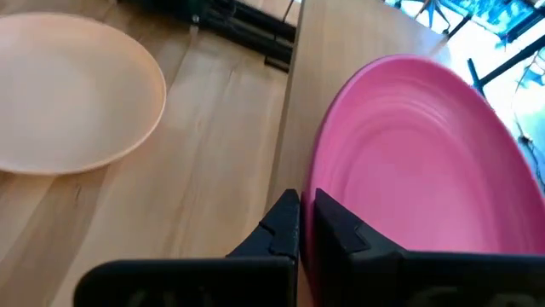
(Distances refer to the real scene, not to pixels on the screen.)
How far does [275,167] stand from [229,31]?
30.8 cm

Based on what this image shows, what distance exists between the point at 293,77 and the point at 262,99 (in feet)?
0.598

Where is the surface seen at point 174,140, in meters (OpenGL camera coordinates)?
(-0.114, 0.015, -0.303)

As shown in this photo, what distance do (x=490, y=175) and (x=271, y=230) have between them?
0.591 feet

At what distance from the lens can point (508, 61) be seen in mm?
2654

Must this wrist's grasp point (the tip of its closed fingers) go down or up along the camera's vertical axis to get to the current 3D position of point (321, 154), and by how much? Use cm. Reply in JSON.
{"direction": "up", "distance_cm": 1.8}

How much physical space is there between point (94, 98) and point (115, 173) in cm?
8.9

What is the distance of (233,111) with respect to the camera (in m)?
0.352

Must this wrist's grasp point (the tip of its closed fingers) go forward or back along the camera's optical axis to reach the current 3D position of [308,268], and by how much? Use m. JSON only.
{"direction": "back", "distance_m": 0.019}

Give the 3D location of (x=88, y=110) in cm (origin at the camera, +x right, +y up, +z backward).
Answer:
(-19.4, 4.4, -27.9)

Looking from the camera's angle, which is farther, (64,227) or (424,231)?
(64,227)

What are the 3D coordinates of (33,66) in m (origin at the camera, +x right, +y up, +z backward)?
(-0.249, 0.089, -0.279)

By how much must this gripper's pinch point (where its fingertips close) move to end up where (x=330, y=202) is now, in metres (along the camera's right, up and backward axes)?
(0.007, 0.003, 0.018)

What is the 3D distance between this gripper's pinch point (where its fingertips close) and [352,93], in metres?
0.059

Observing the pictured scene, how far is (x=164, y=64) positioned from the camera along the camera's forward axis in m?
0.344

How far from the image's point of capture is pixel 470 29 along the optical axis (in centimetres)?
296.8

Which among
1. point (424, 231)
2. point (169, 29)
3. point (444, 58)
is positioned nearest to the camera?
point (424, 231)

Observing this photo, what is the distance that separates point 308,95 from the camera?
0.653 ft

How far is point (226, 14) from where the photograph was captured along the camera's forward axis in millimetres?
403

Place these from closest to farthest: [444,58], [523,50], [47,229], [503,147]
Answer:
[503,147] < [47,229] < [444,58] < [523,50]

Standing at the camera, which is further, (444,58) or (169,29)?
(169,29)

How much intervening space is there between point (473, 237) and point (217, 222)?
0.698ft

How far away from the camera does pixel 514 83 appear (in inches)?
118.42

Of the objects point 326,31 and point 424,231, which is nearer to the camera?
point 424,231

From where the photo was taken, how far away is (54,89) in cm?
27.7

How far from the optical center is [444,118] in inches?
7.04

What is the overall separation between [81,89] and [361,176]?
299 millimetres
